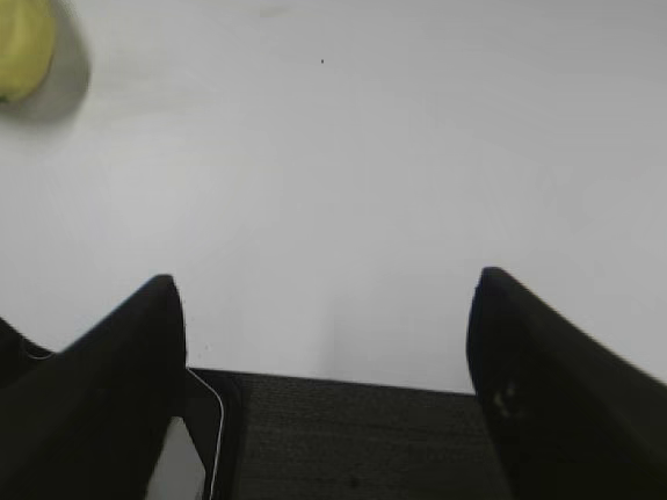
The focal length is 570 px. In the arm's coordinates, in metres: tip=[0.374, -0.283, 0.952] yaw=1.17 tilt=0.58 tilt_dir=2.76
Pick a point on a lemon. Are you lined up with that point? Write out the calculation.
Lemon: at (4, 19)
Where the gripper would land: (329, 301)
Error right in the picture ≈ -0.142 m
Error up in the picture ≈ 0.125 m
Picture right, in the arm's axes = (cos(yaw), sin(yaw)) = (cos(1.17), sin(1.17)) = (0.390, 0.921)
Picture up, in the arm's axes = (-sin(yaw), cos(yaw)) = (-0.921, 0.390)
Move = error right × picture right + error up × picture up = -0.142 × (0.390, 0.921) + 0.125 × (-0.921, 0.390) = (-0.171, -0.082) m
New position = tip + move = (0.374, -0.283) + (-0.171, -0.082) = (0.203, -0.365) m
Length of the move = √((-0.171)² + (-0.082)²) = 0.190 m
Lined up (within 0.02 m)? 0.190 ≥ 0.02, so no
